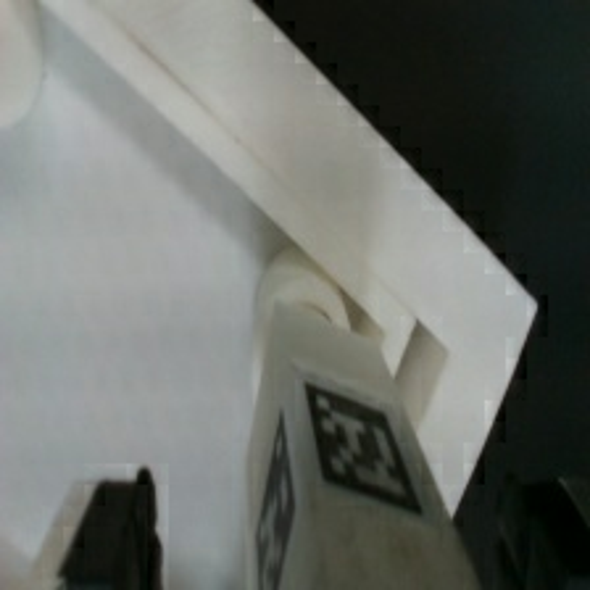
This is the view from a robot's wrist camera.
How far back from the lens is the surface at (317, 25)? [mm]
Close to 137mm.
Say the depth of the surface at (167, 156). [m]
About 0.142m from the camera.
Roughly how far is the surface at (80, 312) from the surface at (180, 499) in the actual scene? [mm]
I get 54mm.
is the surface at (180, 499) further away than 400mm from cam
No
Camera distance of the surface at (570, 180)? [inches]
The surface at (570, 180) sits about 5.8in away.
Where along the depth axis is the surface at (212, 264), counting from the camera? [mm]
Its depth is about 148mm.
